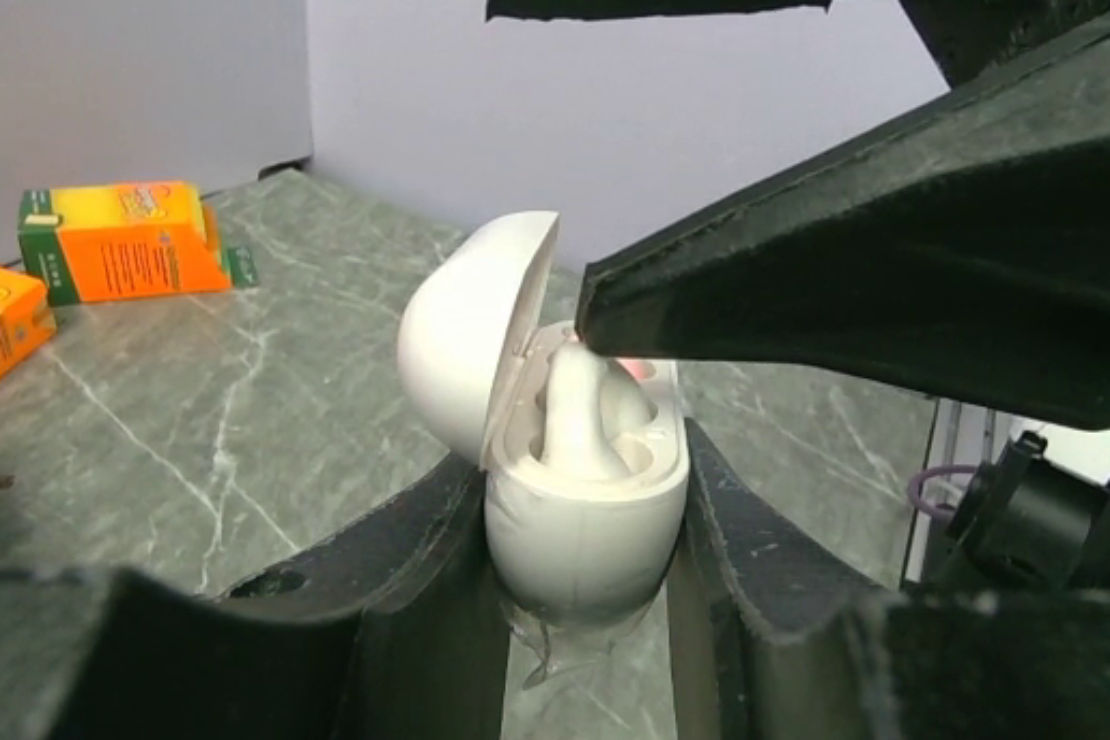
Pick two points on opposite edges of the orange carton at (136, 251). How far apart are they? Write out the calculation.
True span ≈ 9.3 cm
Edges: (130, 183), (140, 295)
Apparent span = √((140 − 130)² + (295 − 183)²) = 112 px
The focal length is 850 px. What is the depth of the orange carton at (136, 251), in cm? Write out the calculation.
Depth = focal length × true span / apparent span = 850 × 9.3 / 112 = 70.6 cm
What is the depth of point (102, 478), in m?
0.521
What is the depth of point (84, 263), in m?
0.642
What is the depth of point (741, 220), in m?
0.091
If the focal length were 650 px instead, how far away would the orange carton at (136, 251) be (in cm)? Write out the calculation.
Depth = focal length × true span / apparent span = 650 × 9.3 / 112 = 54.0 cm
